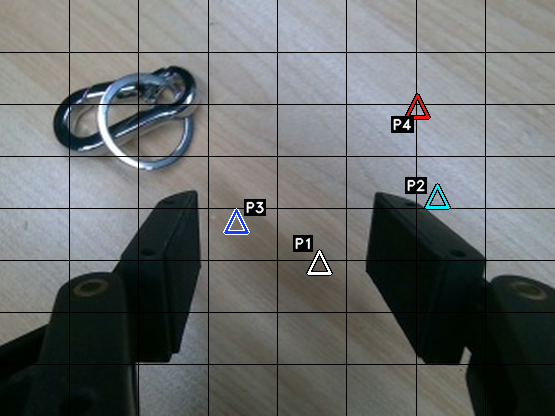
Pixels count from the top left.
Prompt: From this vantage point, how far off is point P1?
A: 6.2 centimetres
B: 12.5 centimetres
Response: B

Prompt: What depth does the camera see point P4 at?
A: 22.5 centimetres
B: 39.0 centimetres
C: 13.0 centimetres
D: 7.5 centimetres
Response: C

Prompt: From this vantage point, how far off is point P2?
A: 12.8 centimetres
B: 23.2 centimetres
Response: A

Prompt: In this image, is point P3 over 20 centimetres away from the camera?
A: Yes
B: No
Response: B

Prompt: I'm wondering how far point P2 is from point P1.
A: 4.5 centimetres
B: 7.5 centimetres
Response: A

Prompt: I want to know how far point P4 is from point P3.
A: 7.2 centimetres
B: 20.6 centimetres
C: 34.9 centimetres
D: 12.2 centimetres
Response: A

